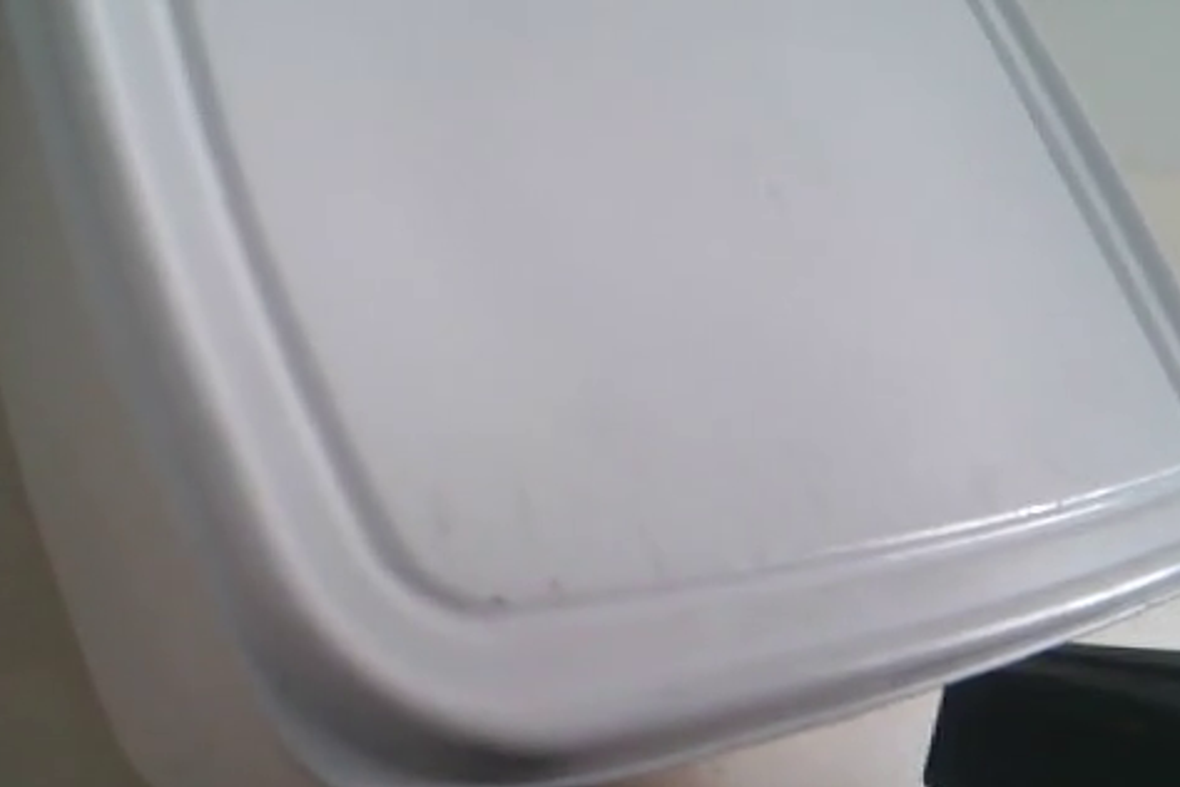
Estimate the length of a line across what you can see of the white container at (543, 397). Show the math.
Physical size: about 19.1 cm
Edges: (22, 445), (1144, 232)
Size in the image = sqrt((1144 - 22)^2 + (445 - 232)^2) = 1142 px
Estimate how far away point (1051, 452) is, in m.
0.181
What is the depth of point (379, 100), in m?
0.142
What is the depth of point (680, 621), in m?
0.132
